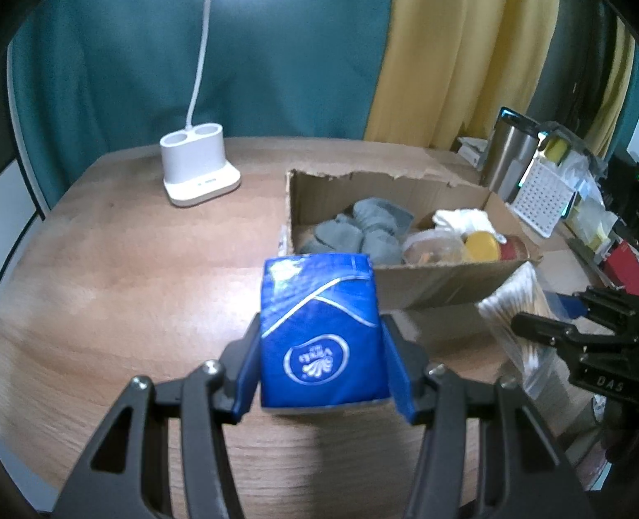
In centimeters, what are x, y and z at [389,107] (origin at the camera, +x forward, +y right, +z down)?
(42.8, 14.0, -30.5)

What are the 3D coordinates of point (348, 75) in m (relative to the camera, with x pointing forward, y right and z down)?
(0.373, 0.051, -0.335)

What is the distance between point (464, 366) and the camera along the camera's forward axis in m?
0.18

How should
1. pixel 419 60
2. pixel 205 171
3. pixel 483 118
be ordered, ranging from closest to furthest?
pixel 205 171 → pixel 419 60 → pixel 483 118

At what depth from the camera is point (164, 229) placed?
25.0 cm

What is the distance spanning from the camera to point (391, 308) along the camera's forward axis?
21.1 cm

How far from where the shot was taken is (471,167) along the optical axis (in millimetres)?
476

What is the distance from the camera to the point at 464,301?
0.719 feet

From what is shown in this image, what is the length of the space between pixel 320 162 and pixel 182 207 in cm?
23.0

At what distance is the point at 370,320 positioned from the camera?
0.347 ft

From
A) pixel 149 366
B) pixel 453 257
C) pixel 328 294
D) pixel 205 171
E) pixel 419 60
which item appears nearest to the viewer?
pixel 328 294

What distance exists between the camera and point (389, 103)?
42.0 cm

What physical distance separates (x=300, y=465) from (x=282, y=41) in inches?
20.92

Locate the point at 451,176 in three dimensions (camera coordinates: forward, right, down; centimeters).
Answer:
(42.7, 25.7, -16.2)

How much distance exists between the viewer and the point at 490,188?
37.4 centimetres

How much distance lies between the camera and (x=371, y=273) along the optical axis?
11.9cm

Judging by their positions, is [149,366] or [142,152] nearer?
[149,366]

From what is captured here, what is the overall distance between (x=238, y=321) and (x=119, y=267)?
0.15 metres

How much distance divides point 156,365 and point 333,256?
0.16 metres

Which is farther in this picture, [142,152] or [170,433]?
[142,152]

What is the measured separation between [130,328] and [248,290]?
116 millimetres

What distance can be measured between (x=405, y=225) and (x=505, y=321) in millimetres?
156

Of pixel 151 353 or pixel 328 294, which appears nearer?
pixel 328 294
